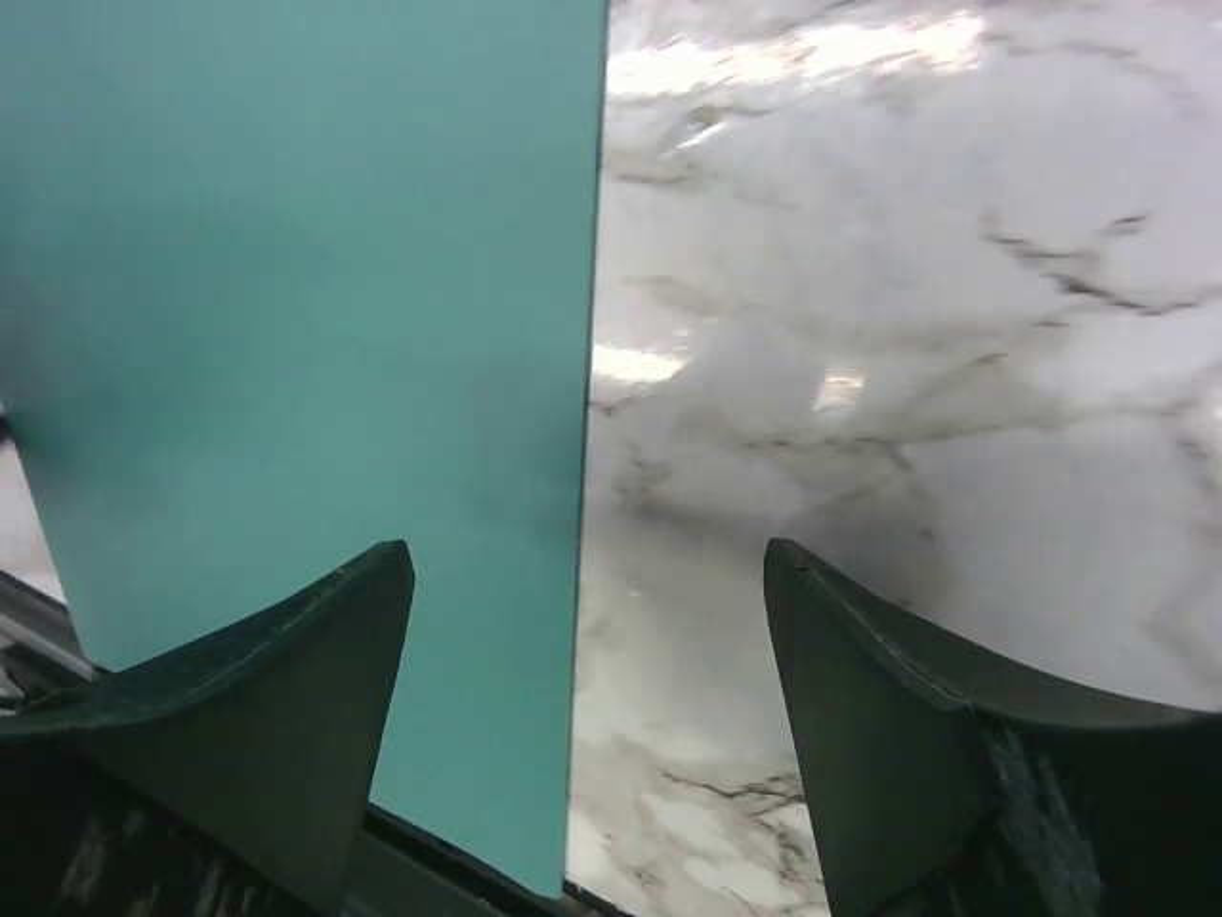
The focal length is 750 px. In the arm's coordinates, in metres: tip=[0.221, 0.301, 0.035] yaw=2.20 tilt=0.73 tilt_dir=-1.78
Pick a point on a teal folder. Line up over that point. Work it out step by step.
Teal folder: pixel (298, 220)
Where the gripper would land: (640, 520)
Gap right in the picture ≈ -0.096 m
Gap up in the picture ≈ 0.064 m
Picture right, in the arm's axes = (cos(yaw), sin(yaw)) = (cos(2.20), sin(2.20)) = (-0.589, 0.808)
Picture up, in the arm's axes = (-sin(yaw), cos(yaw)) = (-0.808, -0.589)
Move = gap right × picture right + gap up × picture up = -0.096 × (-0.589, 0.808) + 0.064 × (-0.808, -0.589) = (0.005, -0.115) m
Goal = tip + move = (0.221, 0.301) + (0.005, -0.115) = (0.226, 0.186) m
Length of the move = √(0.005² + (-0.115)²) = 0.115 m
Lined up before moving (within 0.02 m)? 0.115 ≥ 0.02, so no
